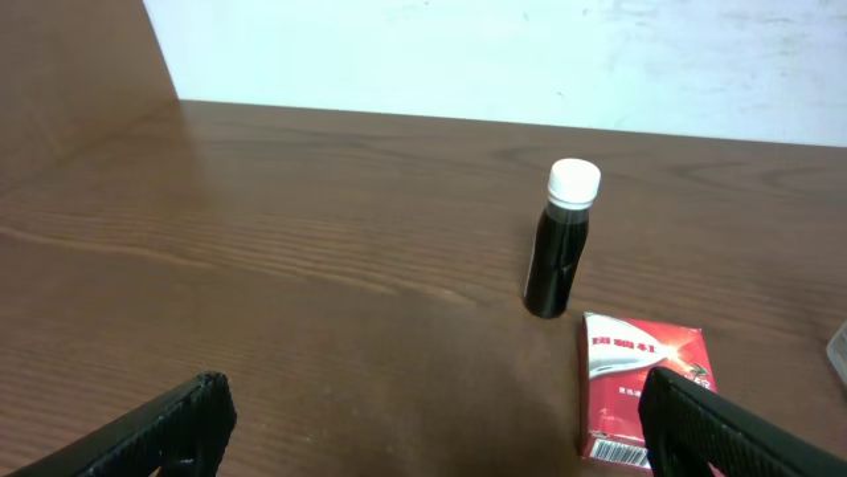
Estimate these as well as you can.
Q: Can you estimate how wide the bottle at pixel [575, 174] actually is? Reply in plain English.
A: Approximately 3.1 centimetres.
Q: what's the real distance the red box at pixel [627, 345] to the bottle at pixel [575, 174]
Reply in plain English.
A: Around 10.7 centimetres.
